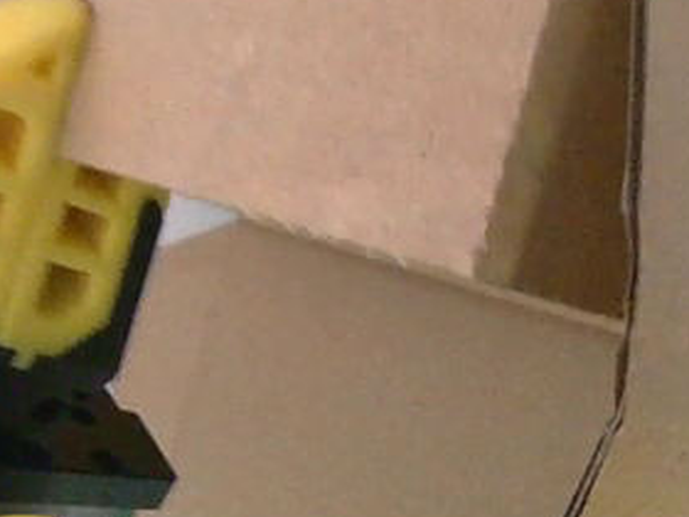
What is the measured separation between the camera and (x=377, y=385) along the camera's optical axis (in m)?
0.325

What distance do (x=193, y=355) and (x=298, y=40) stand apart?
11.48 inches

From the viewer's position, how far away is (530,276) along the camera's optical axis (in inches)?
4.02

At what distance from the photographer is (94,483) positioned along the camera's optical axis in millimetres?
191

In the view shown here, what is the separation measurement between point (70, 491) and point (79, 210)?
0.053 meters

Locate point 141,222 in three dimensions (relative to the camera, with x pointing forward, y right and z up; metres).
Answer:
(0.186, -0.038, 0.007)

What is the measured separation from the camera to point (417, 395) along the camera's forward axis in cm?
31.1

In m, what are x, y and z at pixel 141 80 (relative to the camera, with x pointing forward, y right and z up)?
(0.155, -0.032, 0.029)

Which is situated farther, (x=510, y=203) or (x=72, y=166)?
(x=72, y=166)

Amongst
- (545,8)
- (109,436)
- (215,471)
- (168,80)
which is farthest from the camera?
(215,471)

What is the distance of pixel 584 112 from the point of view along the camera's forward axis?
4.03 inches

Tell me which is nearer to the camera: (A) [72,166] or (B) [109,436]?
(A) [72,166]

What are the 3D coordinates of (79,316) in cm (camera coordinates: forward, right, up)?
(18.0, -4.8, -1.0)

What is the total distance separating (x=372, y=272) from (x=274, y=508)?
0.093 metres

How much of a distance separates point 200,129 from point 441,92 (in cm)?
4.6

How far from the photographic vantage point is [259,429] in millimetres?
365

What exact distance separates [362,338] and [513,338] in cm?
6.5

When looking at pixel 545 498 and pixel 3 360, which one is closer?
pixel 3 360

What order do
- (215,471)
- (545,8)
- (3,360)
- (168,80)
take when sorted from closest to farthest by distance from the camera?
(545,8) → (168,80) → (3,360) → (215,471)

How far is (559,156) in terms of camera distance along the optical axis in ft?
0.333

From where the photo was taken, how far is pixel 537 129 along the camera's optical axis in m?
0.100

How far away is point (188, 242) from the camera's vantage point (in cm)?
42.4
